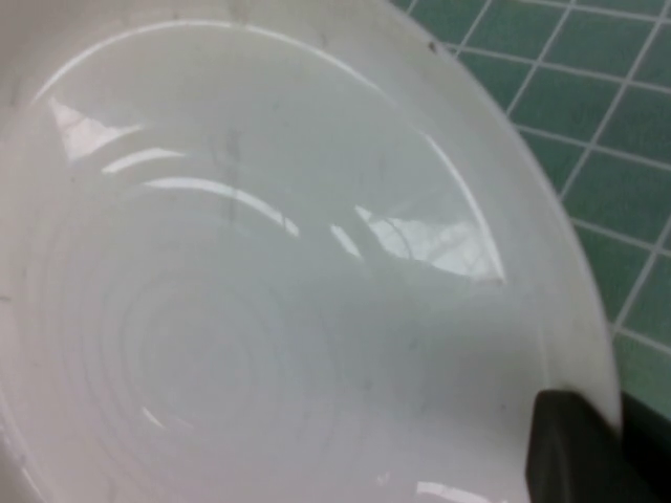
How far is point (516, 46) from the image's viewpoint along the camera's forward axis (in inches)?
14.07

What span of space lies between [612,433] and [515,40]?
0.31 meters

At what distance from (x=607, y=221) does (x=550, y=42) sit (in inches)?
4.44

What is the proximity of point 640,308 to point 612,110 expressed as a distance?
0.344 feet

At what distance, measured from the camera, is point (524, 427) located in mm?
129

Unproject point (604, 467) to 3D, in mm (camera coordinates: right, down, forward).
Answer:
(36, 28, 84)

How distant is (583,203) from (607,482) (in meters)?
0.25

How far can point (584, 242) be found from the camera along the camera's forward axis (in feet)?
0.99

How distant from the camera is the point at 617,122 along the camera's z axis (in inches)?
12.48

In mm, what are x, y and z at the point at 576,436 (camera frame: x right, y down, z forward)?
(36, 26, 92)

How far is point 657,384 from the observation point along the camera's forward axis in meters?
0.27

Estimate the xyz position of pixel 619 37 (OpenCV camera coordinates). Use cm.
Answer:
(15.3, -11.7, 33.5)

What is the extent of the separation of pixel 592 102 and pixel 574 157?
0.03 metres

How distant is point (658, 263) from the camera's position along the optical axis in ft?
0.93

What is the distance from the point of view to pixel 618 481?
3.17 inches

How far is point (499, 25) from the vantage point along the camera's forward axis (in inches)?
14.47

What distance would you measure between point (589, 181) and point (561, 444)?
0.25m

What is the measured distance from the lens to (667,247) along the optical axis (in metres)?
0.28
